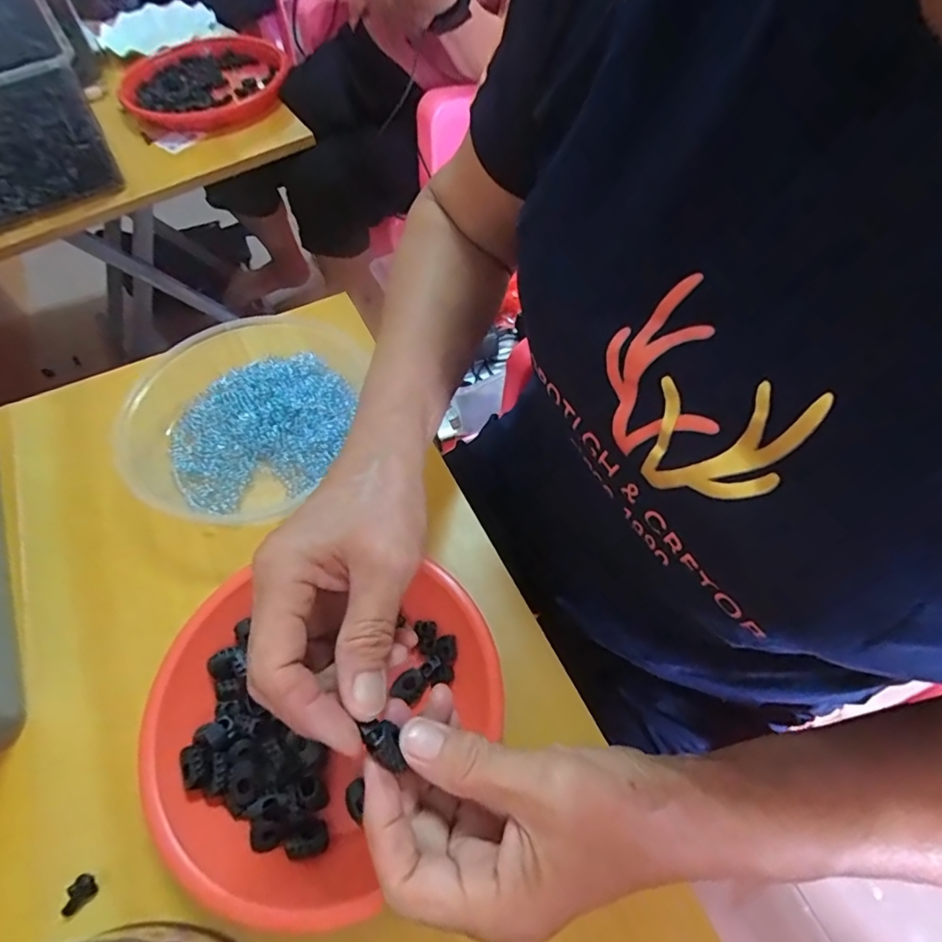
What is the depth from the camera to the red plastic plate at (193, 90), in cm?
79.9
